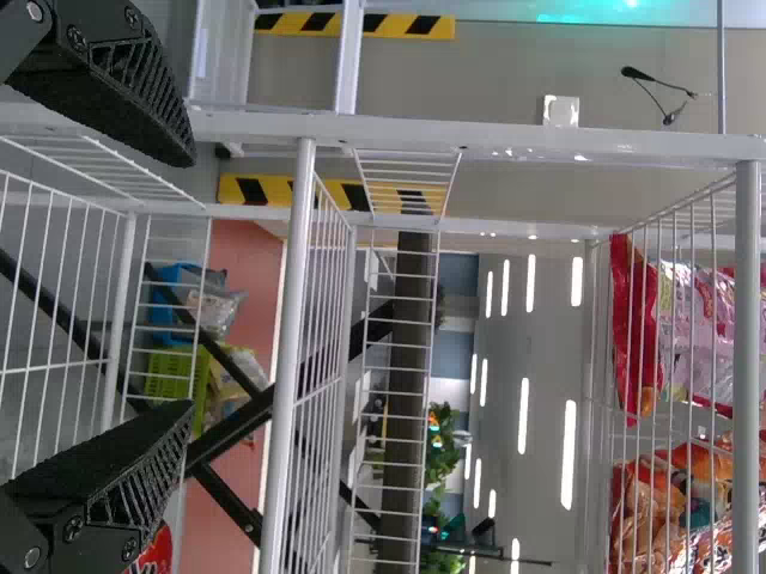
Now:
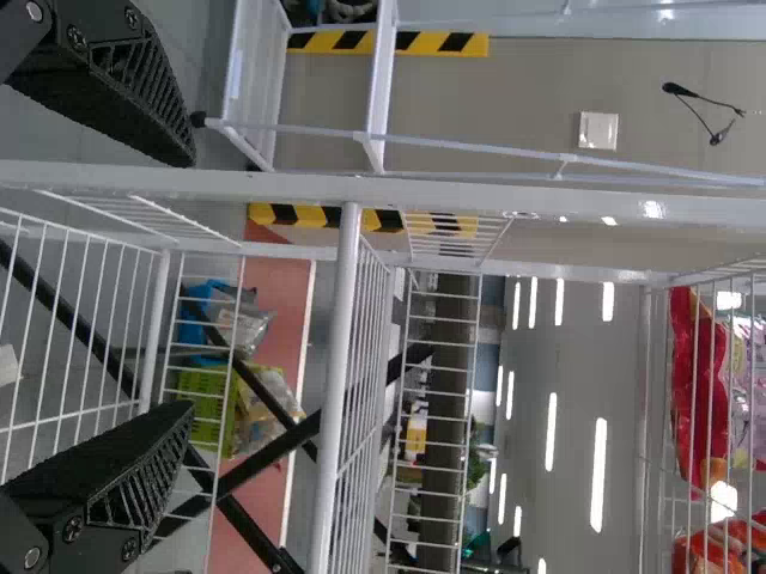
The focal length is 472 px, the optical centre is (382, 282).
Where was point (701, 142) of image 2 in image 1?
[657, 123]
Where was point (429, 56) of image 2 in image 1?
[396, 39]
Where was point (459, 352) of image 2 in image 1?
[418, 307]
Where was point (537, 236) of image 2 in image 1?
[504, 216]
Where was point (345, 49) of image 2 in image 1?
[313, 31]
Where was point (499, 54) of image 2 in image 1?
[466, 37]
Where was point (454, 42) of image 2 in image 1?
[421, 25]
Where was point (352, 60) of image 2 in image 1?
[319, 42]
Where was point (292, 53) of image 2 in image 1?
[259, 34]
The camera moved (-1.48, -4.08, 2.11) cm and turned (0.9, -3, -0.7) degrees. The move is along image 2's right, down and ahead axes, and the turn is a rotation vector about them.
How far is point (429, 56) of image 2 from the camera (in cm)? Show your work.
Same point in image 1: (396, 39)
Lens distortion: small
With the camera's turn undone = (396, 39) rotated by (-0.9, 3, 0.7) degrees = (424, 48)
Shift in y = 48 − 56 = -8 px, too small to triangulate
Depth ≈ 167.3 cm
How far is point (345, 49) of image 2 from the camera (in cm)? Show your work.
Same point in image 1: (313, 31)
Lens distortion: small
With the camera's turn undone = (313, 31) rotated by (-0.9, 3, 0.7) degrees = (342, 41)
Shift in y = 41 − 49 = -8 px, too small to triangulate
Depth ≈ 172.0 cm
